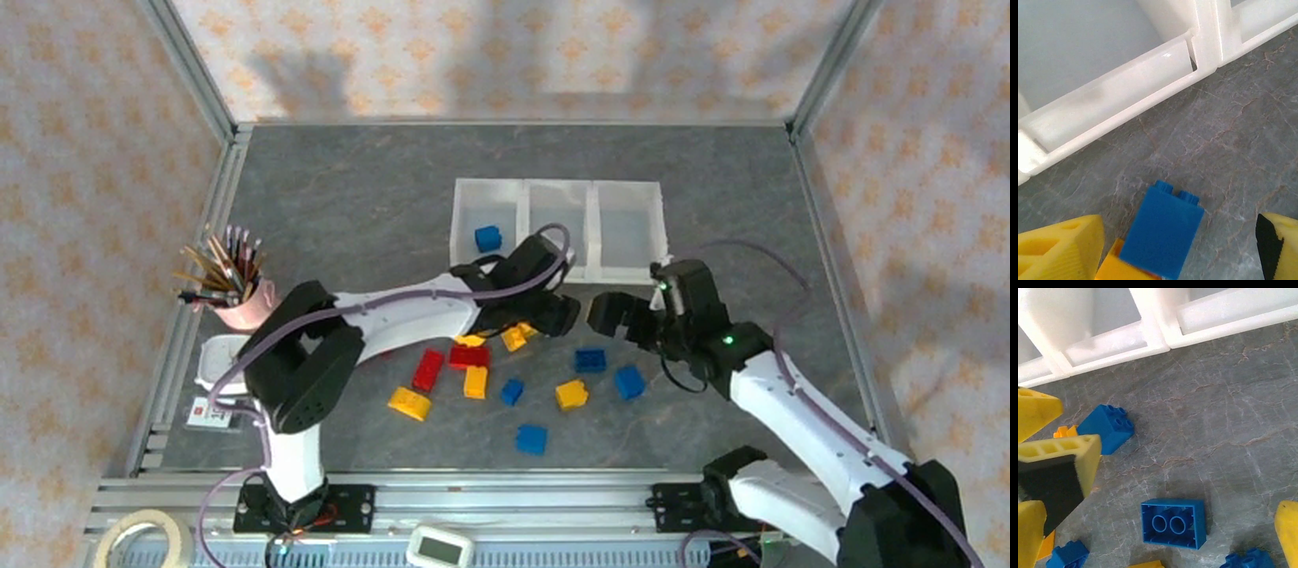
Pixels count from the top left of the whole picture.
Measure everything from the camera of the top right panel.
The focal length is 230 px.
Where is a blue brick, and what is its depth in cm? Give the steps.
Pixel: (1159, 236)
Endpoints: (1135, 218), (1192, 241)
Span in pixels = √((1192 − 1135)² + (241 − 218)²) = 61 px
Real span ≈ 3.2 cm
Distance = focal length × real span ÷ span in pixels = 230 × 3.2 ÷ 61 = 12.1 cm
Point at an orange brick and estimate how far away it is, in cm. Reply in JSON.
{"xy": [1116, 267], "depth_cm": 11.1}
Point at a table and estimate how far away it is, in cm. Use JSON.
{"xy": [1271, 134], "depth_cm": 16.4}
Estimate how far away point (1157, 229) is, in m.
0.116
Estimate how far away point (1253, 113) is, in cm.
16.5
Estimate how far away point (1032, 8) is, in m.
0.157
